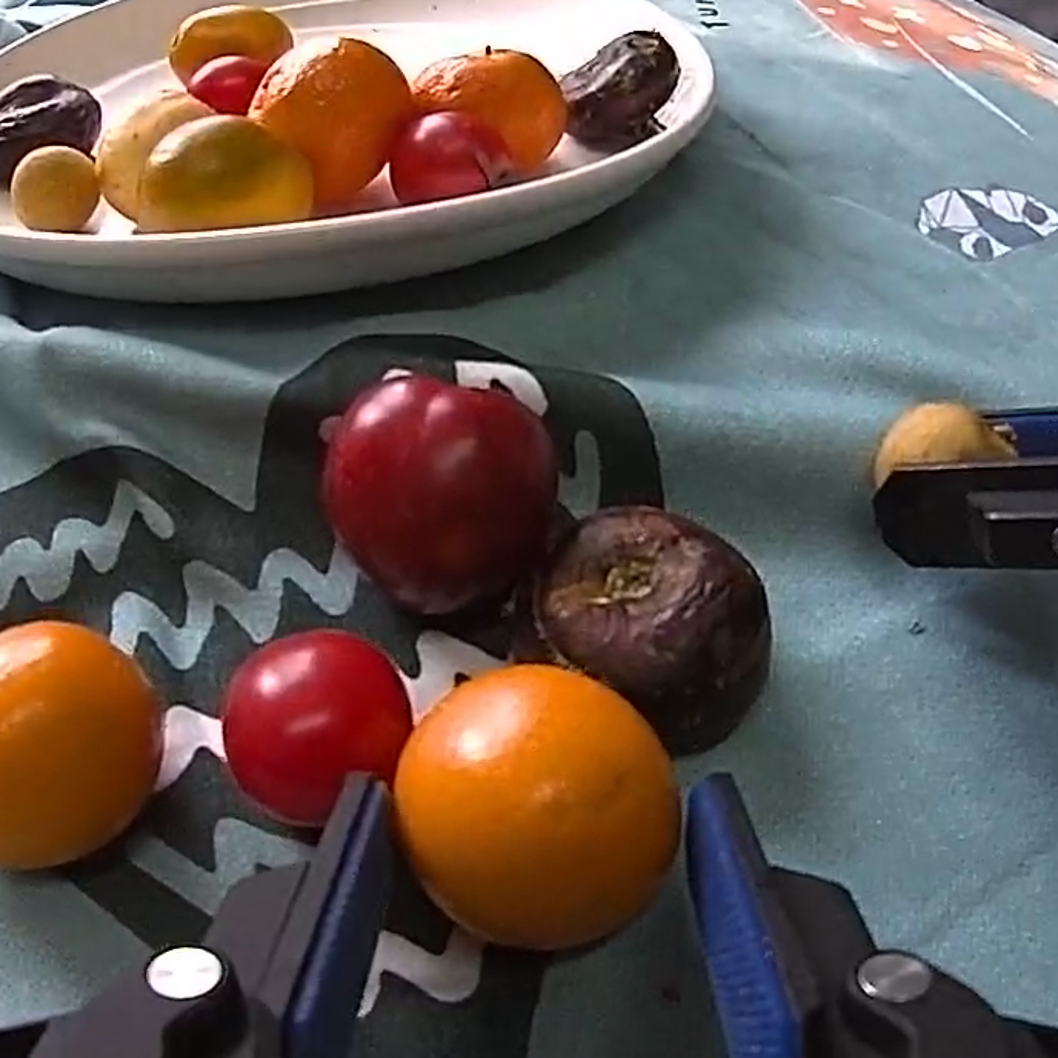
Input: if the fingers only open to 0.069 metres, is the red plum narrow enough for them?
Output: yep
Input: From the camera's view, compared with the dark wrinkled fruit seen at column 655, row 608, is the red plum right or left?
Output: left
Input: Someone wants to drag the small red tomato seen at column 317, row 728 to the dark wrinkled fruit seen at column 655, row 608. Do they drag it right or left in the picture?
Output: right
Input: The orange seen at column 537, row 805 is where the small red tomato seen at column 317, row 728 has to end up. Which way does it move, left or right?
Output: right
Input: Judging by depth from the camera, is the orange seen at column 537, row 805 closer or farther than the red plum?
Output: closer
